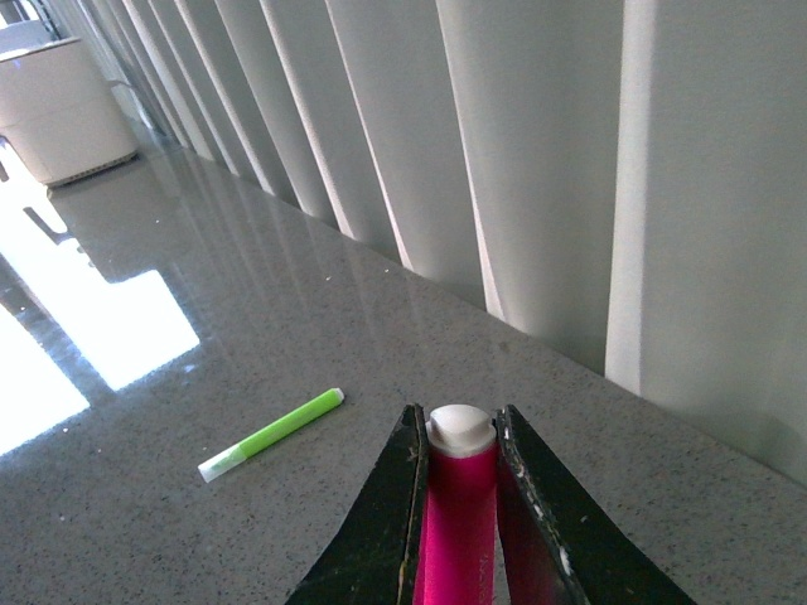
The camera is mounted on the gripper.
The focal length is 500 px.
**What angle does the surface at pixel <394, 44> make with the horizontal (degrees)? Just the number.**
87

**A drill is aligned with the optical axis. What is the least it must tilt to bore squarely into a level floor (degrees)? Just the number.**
56

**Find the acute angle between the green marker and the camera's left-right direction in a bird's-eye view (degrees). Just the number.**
32

